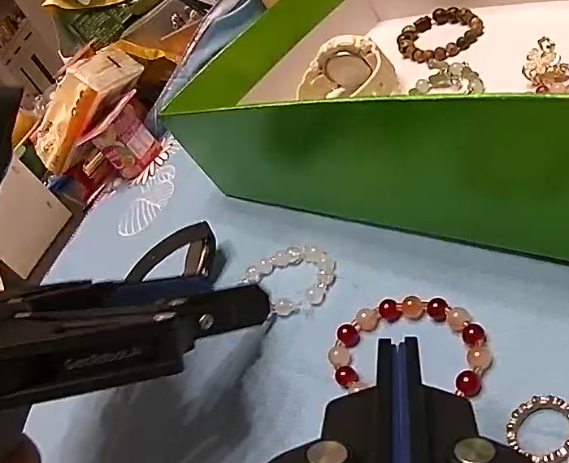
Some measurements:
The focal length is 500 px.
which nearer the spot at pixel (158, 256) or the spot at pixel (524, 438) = The spot at pixel (524, 438).
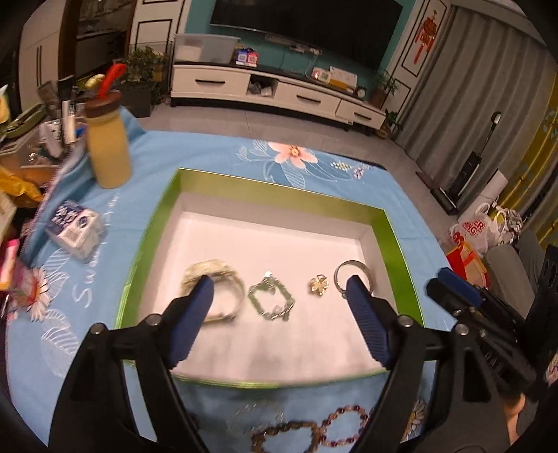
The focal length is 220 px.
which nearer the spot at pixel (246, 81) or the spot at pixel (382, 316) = The spot at pixel (382, 316).
